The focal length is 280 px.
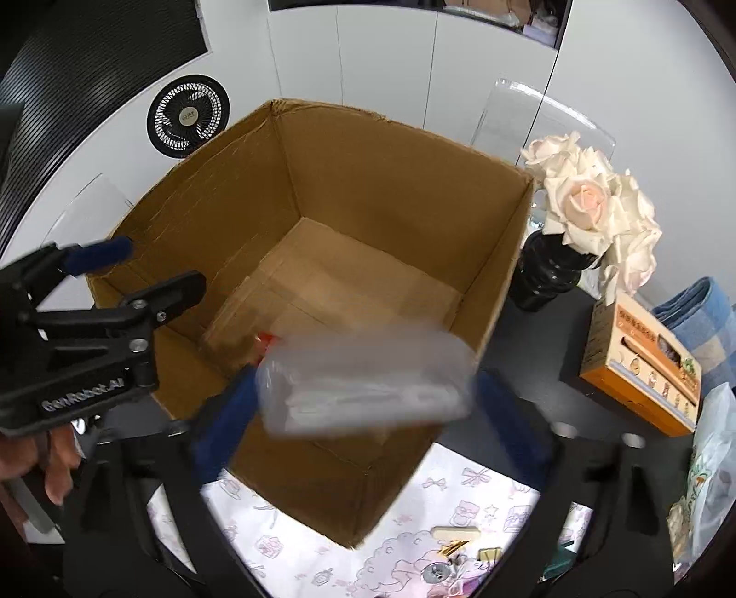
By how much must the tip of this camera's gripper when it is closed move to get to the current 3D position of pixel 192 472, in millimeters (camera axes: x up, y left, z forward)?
(-12, 48, -76)

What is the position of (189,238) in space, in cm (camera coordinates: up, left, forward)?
(5.9, 20.0, 26.6)

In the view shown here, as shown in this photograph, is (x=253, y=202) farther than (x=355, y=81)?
No

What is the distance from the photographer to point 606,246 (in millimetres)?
192

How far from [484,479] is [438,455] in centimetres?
7.2

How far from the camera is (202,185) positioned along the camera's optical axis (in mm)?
246

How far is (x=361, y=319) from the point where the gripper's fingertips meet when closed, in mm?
227

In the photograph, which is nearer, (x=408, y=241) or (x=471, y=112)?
(x=408, y=241)

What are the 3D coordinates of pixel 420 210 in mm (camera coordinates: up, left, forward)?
(85, -55, 291)

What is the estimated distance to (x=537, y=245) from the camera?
309 millimetres

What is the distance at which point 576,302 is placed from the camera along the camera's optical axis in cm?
37.6

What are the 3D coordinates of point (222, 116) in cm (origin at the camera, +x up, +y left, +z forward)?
(45.2, 38.0, 56.1)

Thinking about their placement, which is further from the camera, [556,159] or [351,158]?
[351,158]

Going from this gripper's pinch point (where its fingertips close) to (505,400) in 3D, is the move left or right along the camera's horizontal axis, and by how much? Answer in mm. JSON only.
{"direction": "right", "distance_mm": 45}

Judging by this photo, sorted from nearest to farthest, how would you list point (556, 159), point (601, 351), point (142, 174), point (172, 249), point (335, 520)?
point (335, 520) < point (556, 159) < point (172, 249) < point (601, 351) < point (142, 174)

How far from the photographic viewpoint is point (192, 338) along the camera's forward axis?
0.33 metres

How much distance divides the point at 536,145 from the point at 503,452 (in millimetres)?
367

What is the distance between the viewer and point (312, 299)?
0.37 m

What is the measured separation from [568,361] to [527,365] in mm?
78

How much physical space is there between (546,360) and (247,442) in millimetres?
379

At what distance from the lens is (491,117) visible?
0.69 meters

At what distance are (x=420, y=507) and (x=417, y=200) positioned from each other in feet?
1.15

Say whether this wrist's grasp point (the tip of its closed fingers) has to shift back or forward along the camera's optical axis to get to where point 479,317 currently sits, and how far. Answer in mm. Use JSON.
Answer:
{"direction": "forward", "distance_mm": 44}

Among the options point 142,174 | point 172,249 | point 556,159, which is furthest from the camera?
point 142,174

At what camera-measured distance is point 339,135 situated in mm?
260

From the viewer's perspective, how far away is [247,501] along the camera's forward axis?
256 millimetres

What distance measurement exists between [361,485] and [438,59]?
1178 millimetres
